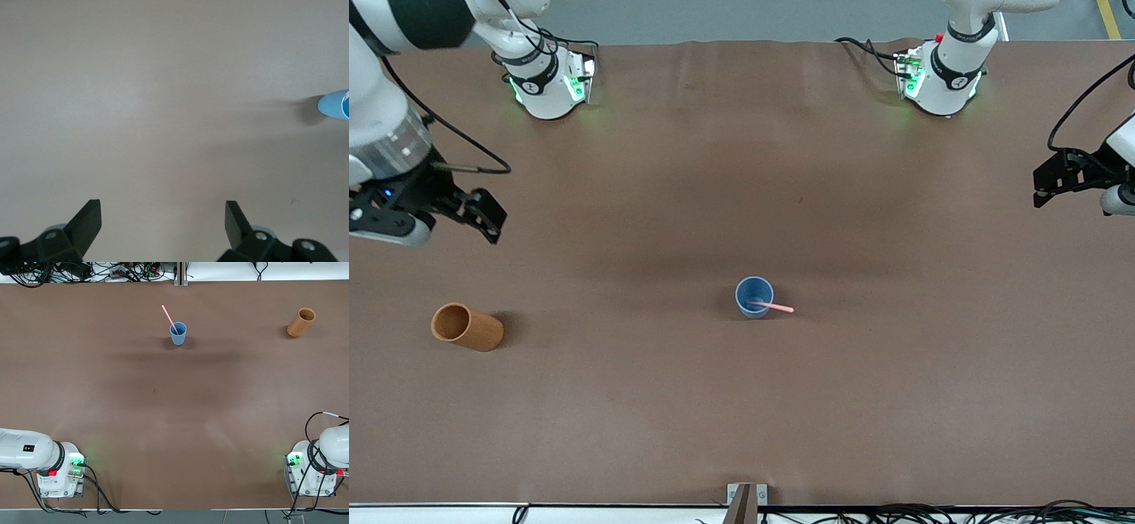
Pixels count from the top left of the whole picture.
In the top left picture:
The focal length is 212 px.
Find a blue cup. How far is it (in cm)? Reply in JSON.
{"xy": [333, 105], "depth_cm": 51.1}
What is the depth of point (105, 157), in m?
0.61
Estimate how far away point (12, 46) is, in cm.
57.6
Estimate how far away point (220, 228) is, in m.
0.63
